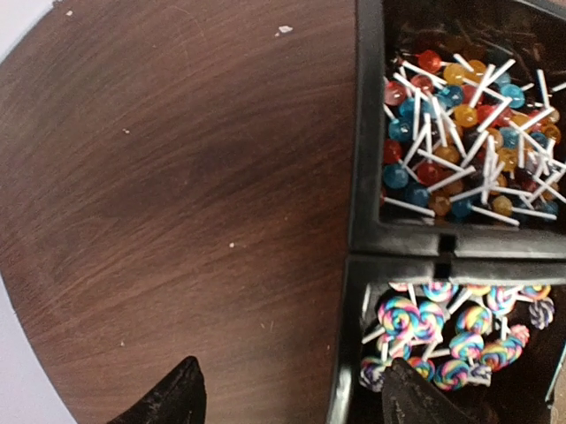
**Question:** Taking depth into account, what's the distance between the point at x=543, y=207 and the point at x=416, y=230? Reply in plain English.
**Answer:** The vector from the point at x=543, y=207 to the point at x=416, y=230 has a length of 12.6 centimetres.

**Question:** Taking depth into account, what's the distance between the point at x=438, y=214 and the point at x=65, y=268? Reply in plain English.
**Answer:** The vector from the point at x=438, y=214 to the point at x=65, y=268 has a length of 27.9 centimetres.

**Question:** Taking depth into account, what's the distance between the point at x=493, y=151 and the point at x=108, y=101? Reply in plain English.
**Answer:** The vector from the point at x=493, y=151 to the point at x=108, y=101 has a length of 25.5 centimetres.

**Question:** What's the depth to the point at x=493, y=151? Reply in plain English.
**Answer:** Seen from the camera, the point at x=493, y=151 lies at a depth of 13.2 centimetres.

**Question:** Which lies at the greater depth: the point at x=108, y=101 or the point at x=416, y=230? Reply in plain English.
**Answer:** As for the point at x=108, y=101 and the point at x=416, y=230, the farther away is the point at x=108, y=101.

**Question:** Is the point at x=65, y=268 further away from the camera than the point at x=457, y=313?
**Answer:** yes

